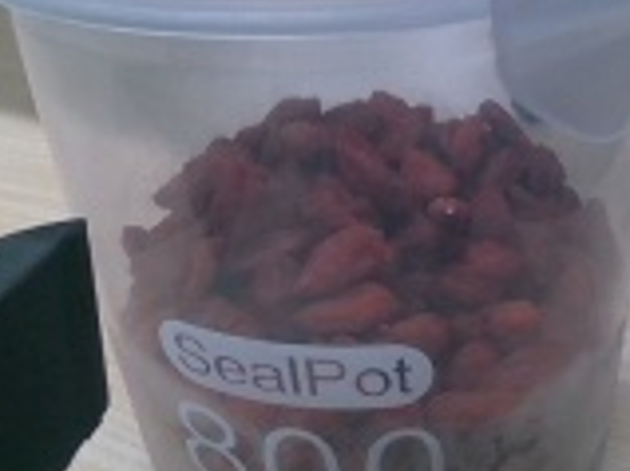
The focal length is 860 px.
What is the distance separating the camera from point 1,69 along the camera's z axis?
1.289ft

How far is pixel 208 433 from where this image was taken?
0.477 feet

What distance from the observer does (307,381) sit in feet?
0.425

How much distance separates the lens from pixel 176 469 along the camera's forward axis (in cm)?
16.1

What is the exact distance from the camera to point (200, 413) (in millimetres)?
143

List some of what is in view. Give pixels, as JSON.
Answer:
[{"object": "jar", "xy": [362, 176]}]
